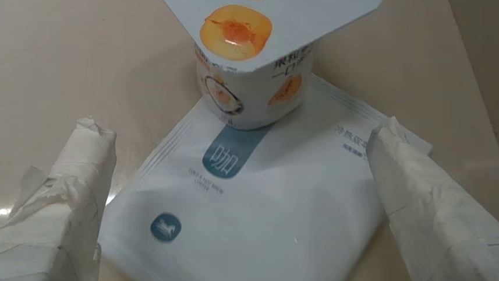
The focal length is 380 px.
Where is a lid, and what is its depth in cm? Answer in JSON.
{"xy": [257, 2], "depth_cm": 11.0}
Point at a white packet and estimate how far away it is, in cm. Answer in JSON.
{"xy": [241, 220], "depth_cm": 14.5}
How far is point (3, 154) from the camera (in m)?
0.164
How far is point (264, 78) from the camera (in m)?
0.119
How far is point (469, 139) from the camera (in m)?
0.162
